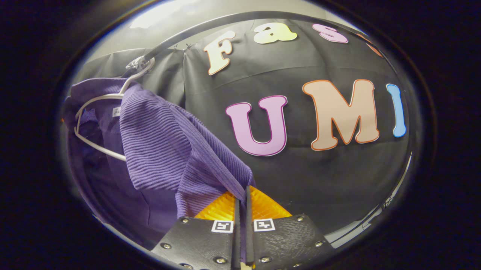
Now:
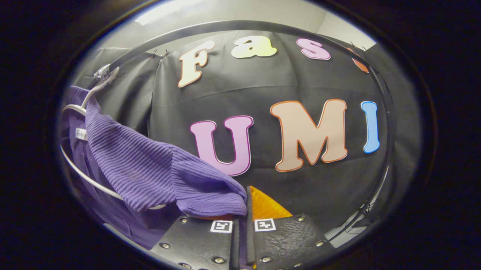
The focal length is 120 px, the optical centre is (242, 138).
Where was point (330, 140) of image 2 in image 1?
[362, 119]
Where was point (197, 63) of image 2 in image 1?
[222, 52]
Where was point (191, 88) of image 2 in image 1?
[222, 74]
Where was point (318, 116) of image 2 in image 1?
[349, 94]
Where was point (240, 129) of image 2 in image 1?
[275, 108]
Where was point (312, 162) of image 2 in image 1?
[346, 141]
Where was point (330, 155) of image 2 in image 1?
[363, 136]
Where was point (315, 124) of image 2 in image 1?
[347, 103]
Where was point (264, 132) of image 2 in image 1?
[297, 112]
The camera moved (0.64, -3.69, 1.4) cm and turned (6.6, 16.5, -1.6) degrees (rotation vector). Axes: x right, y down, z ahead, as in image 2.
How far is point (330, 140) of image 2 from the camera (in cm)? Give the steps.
Match in image 1: (362, 119)
Lens distortion: too large to triangulate
Estimated depth ≈ 38.9 cm
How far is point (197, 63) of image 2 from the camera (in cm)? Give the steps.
Match in image 1: (222, 52)
Lens distortion: too large to triangulate
Estimated depth ≈ 54.7 cm
